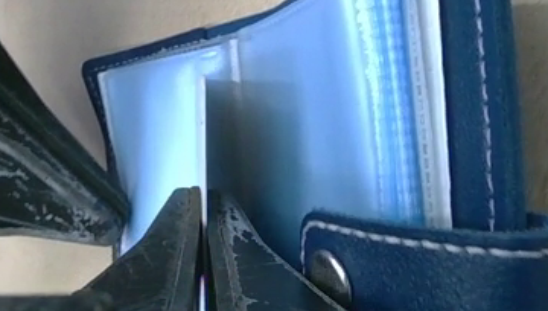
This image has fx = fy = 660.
Is distance camera to pixel (99, 230) smaller than 3.9 inches?
No
Range to pixel (113, 52)?
Approximately 8.5 inches.
Estimate depth: pixel (227, 307).
I'd estimate 3.2 inches.
What's the distance between pixel (57, 28) and pixel (227, 307)?
The distance is about 7.7 inches.
Seen from the camera, which is farther off, pixel (172, 118) or pixel (177, 244)?
My answer is pixel (172, 118).
